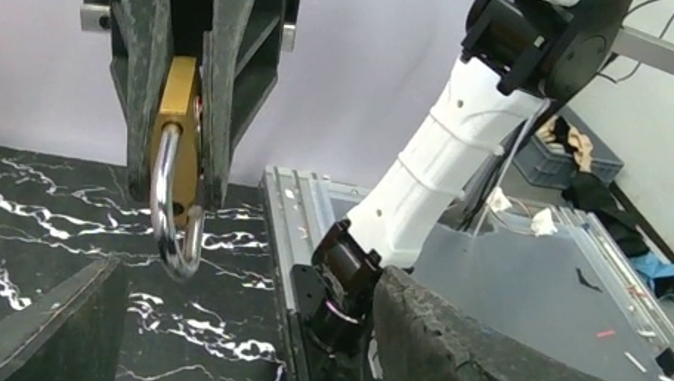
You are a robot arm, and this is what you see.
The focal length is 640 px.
The point at (x=333, y=293) vs the point at (x=523, y=353): is the first one nearer the camera? (yes/no)
No.
Estimate depth: the point at (x=556, y=347). Answer in m. Roughly is fine. Number only.
0.83
Depth to the point at (x=631, y=237), please. Answer in m. Roughly is fine. Number only.
2.76
